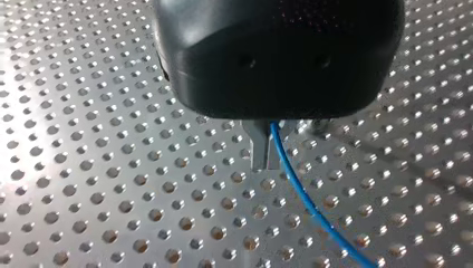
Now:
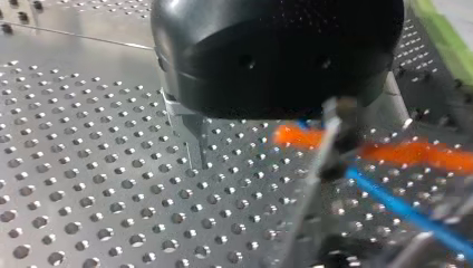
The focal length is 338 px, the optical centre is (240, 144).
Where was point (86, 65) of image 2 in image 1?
out of view
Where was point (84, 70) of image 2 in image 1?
out of view
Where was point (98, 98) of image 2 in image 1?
out of view
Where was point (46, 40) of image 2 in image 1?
out of view
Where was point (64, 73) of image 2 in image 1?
out of view
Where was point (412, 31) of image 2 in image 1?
out of view
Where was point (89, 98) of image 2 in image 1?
out of view
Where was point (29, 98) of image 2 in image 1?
out of view
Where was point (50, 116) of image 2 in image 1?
out of view
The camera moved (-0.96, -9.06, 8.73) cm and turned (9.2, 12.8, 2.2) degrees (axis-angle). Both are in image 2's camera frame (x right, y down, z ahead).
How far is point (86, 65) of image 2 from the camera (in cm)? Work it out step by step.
Match in image 1: out of view, so can't triangulate
Depth by eye ≈ 32.9 cm
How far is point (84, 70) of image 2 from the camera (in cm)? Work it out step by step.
Match in image 1: out of view, so can't triangulate
Depth by eye ≈ 32.2 cm
